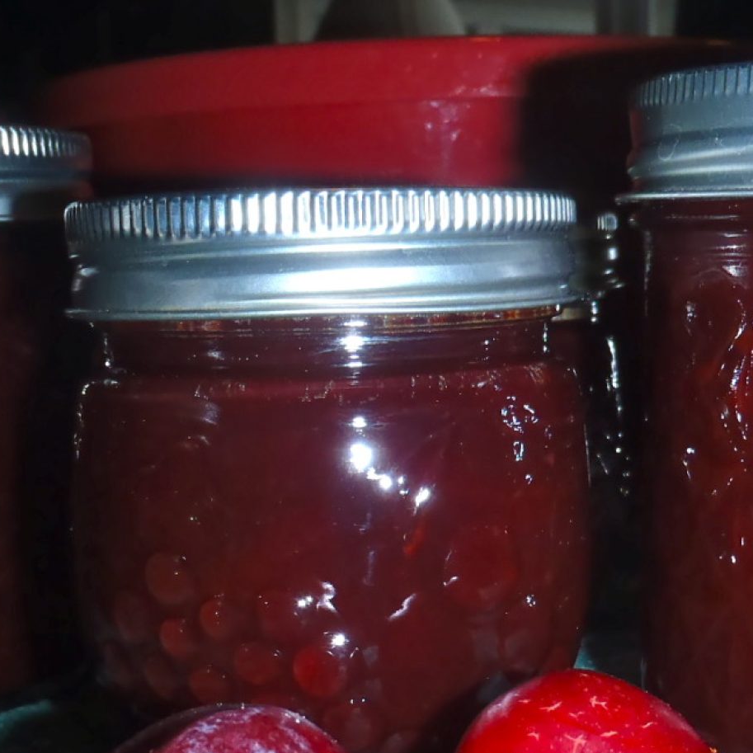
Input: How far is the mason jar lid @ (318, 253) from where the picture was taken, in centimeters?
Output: 28.1 cm
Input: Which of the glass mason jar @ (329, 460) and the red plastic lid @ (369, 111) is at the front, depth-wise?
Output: the glass mason jar
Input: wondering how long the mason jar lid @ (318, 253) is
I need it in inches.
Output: 2.8 in
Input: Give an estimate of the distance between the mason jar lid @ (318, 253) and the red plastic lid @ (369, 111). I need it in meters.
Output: 0.086 m
